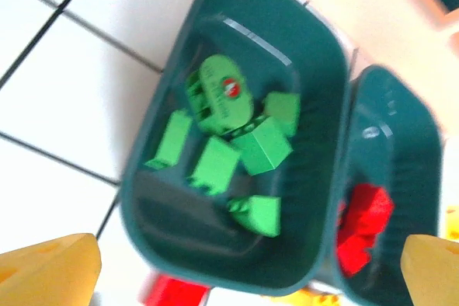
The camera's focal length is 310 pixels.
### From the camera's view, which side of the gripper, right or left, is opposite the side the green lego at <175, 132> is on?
right

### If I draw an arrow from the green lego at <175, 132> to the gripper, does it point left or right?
right

